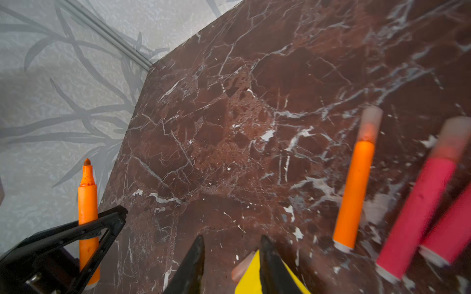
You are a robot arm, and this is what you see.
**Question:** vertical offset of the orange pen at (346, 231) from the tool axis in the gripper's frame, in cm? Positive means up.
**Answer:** -4.1

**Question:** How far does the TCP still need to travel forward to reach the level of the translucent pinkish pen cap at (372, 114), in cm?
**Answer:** 10.0

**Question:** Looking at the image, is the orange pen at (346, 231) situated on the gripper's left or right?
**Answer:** right

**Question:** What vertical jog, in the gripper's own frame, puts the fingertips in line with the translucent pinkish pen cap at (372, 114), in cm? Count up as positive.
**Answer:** 4.1

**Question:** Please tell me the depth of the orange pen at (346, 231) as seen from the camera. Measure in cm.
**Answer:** 14.8

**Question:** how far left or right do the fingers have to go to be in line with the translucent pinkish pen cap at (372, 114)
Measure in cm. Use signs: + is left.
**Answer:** -14.6

